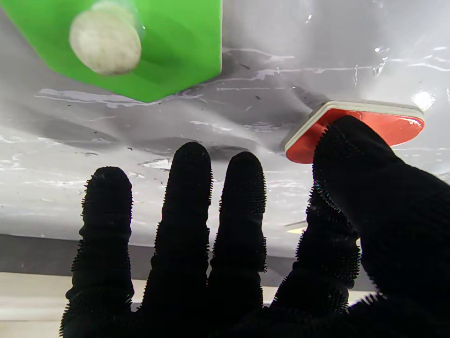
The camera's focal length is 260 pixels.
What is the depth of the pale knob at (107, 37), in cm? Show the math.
Real size ≈ 1.3 cm
Endpoints: (70, 45), (137, 32)
Size in the image = √((137 - 70)² + (45 - 32)²) = 68 px
Depth = focal length · real size / size in the image = 260 · 1.3 / 68 = 5.0 cm
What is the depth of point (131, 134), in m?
0.10
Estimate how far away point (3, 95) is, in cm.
8.2
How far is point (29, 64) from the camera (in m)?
0.07
